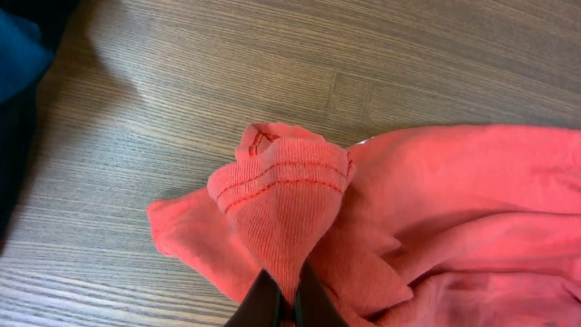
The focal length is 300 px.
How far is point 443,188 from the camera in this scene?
0.28 metres

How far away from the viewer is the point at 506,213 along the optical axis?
0.29 m

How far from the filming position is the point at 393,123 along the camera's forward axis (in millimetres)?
280

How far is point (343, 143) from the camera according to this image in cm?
27.2

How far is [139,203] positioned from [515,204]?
0.35m

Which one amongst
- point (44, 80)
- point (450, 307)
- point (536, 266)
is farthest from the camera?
point (536, 266)

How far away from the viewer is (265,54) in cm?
26.0

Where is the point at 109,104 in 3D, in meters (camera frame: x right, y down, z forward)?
(-0.148, -0.049, 0.239)

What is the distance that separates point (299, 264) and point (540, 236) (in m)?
0.33

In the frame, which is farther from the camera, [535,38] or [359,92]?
[535,38]

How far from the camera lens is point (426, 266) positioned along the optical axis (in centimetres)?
26.4

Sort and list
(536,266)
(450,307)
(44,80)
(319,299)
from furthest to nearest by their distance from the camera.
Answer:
(536,266) > (450,307) > (44,80) > (319,299)

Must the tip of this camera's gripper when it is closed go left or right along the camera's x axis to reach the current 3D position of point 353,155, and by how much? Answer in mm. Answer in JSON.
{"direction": "right", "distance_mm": 58}

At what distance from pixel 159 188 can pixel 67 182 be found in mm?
70

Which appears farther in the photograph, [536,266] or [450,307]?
[536,266]

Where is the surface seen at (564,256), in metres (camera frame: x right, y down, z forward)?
(0.282, 0.095, 0.301)

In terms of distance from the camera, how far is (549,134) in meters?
0.29

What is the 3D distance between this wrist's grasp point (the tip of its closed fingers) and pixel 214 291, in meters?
0.19

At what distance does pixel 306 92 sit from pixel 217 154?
9.7 cm

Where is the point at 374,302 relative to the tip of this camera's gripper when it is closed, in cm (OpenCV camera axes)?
(7.0, 8.1, 14.7)

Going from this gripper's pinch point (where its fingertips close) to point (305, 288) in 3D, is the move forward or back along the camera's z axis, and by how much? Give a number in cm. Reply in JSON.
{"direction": "back", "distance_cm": 2.6}

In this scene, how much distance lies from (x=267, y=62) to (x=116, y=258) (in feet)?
0.68

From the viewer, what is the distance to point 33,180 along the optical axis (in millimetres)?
230

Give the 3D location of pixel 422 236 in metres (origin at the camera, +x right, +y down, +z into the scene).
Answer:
(0.124, 0.068, 0.277)

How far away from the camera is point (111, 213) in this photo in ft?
0.78

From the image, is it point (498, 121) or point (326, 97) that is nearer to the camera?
point (326, 97)

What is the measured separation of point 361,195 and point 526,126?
186 millimetres
